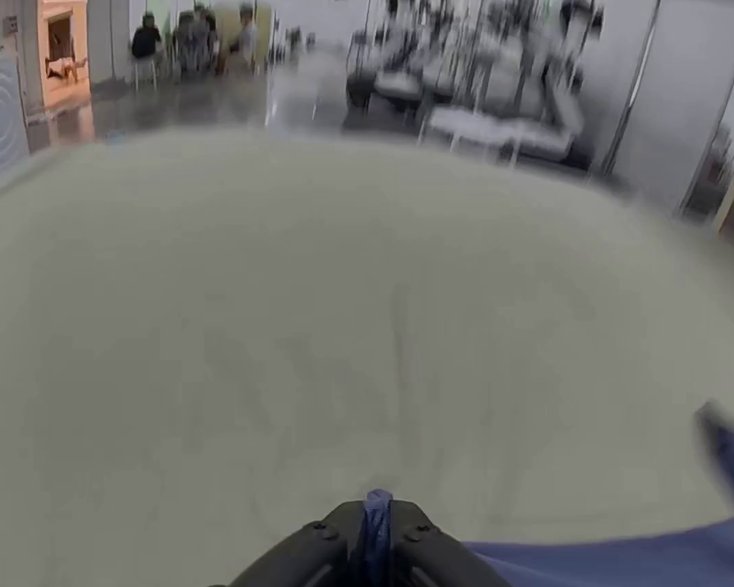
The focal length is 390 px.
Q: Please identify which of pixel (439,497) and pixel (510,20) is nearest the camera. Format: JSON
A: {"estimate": "pixel (439,497)"}
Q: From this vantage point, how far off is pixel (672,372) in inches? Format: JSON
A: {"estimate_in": 12.6}
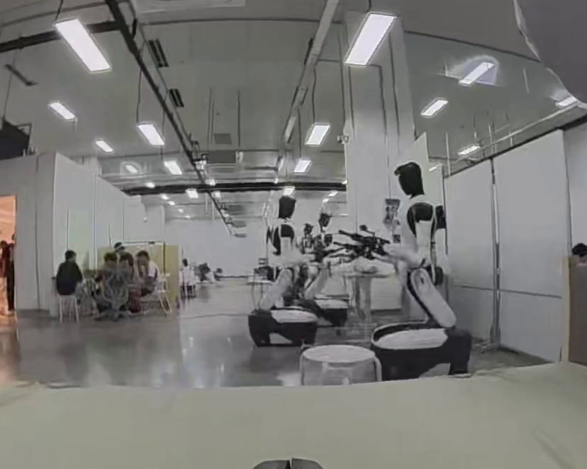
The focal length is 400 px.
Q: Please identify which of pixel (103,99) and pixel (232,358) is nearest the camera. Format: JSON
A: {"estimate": "pixel (232,358)"}
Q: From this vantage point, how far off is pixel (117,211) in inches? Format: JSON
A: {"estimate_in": 292.6}
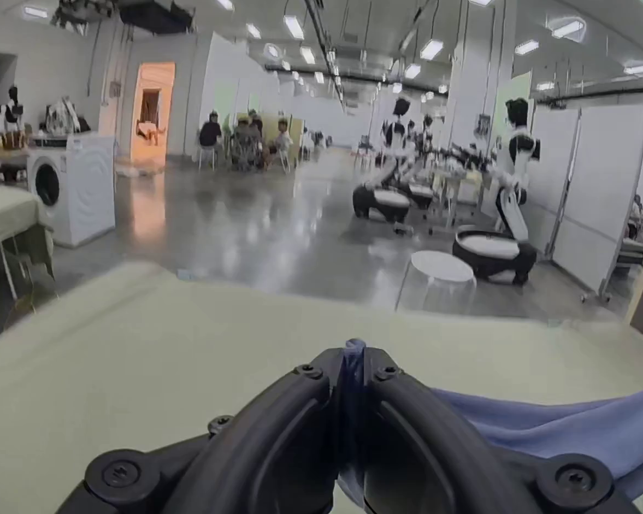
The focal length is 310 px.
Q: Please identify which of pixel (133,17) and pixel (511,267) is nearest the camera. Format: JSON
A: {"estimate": "pixel (511,267)"}
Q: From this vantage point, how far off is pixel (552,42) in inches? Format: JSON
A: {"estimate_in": 183.1}
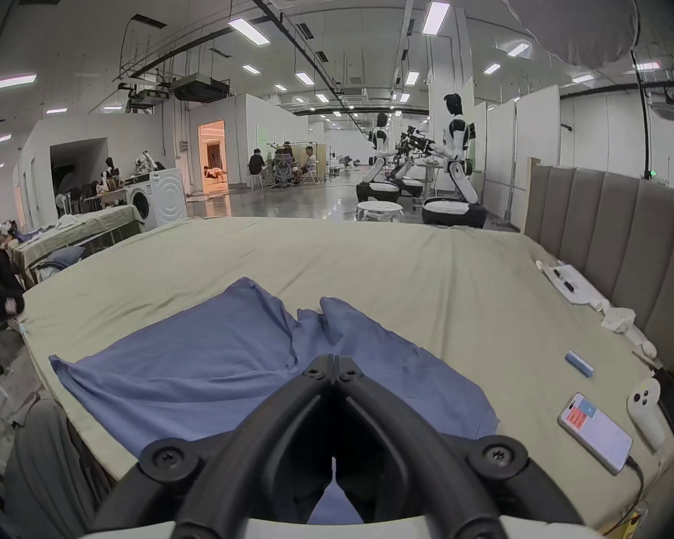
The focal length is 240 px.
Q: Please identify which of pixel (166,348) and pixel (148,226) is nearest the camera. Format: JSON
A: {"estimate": "pixel (166,348)"}
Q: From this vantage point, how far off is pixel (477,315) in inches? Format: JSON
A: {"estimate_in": 16.6}
